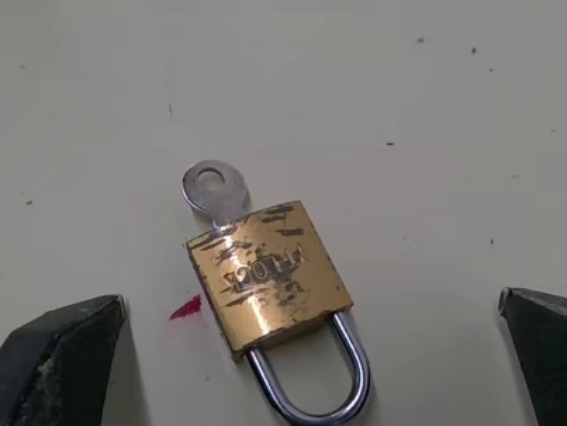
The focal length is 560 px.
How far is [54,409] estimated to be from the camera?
0.221 feet

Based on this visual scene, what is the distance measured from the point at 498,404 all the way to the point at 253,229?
0.054m

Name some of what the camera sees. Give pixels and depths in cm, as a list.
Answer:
- key (211, 187): 11.7 cm
- brass padlock (268, 276): 9.8 cm

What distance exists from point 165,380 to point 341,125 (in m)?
0.067

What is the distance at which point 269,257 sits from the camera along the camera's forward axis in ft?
0.328

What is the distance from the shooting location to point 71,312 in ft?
0.268

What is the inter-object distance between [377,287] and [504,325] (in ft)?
0.082

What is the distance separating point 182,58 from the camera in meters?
0.135

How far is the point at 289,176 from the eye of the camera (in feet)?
0.393

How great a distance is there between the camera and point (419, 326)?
0.105 metres

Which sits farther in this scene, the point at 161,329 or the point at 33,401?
the point at 161,329

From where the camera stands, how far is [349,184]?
12.0 centimetres

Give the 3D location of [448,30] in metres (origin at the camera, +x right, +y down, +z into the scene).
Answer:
(0.041, -0.046, 0.146)

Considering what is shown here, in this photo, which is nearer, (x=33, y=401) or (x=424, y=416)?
(x=33, y=401)

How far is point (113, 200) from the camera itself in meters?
0.114

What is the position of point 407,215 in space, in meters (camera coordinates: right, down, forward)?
(0.026, 0.001, 0.117)

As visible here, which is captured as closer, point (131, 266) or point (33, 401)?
point (33, 401)
